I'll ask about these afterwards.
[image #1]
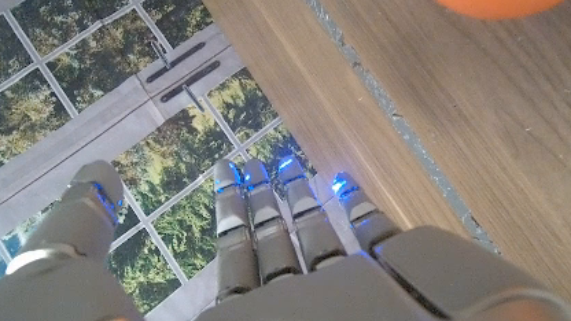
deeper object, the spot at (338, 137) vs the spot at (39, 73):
The spot at (39, 73).
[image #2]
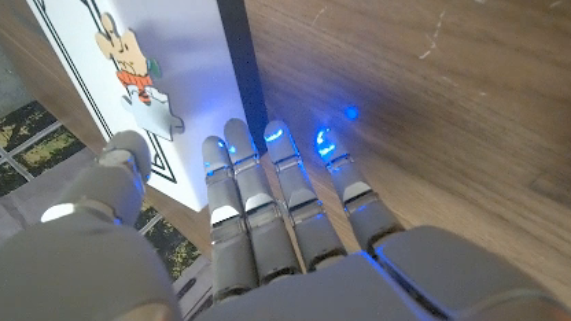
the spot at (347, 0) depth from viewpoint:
0.160 metres.
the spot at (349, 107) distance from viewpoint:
0.188 metres.
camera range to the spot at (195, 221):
0.470 metres.
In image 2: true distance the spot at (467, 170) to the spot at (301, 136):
0.106 metres.
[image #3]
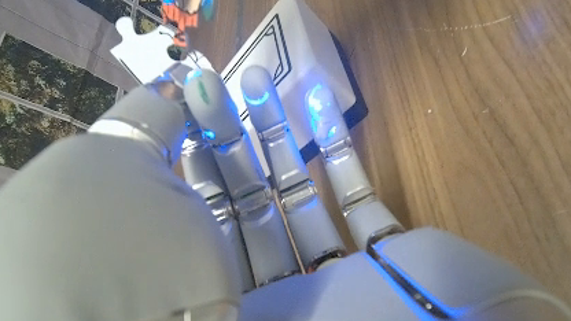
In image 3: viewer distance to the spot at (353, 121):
0.297 metres.
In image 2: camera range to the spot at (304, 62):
0.193 metres.
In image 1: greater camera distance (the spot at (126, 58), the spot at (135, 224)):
The spot at (126, 58).
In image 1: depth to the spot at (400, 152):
0.325 metres.
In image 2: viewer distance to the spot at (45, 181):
0.611 metres.
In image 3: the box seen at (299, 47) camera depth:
0.273 metres.
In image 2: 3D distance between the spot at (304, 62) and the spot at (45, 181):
0.663 metres.
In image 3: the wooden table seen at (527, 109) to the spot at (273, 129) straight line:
0.171 metres.
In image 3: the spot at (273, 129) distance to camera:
0.132 metres.
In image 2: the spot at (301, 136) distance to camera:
0.226 metres.
